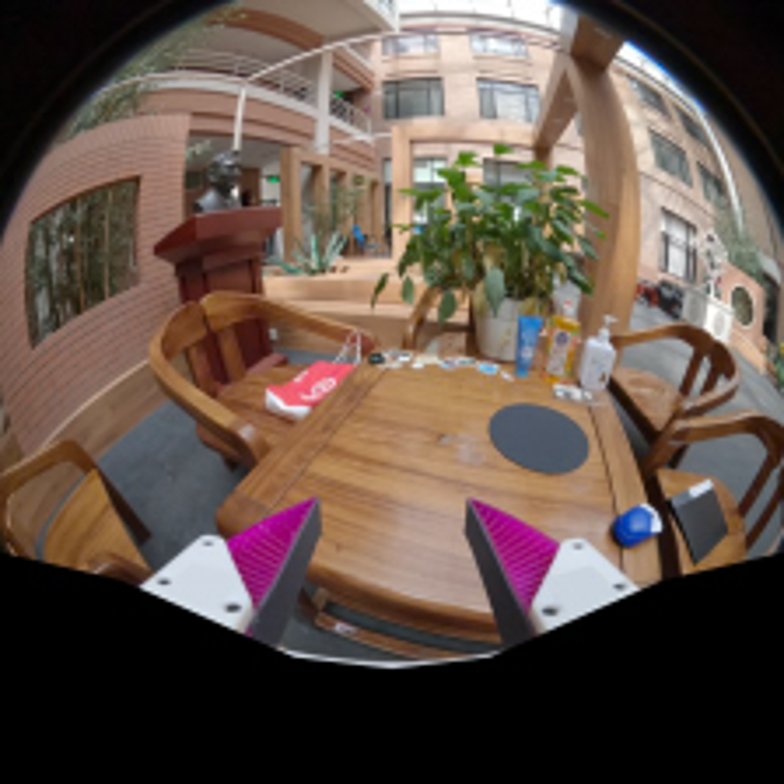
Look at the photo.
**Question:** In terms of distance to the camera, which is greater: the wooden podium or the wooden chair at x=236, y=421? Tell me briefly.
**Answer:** It would be the wooden podium.

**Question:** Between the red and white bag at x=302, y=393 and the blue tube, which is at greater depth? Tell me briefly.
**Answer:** The farther one is the red and white bag.

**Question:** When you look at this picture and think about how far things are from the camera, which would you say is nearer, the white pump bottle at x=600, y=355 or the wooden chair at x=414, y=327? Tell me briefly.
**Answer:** The white pump bottle is nearer the lens.

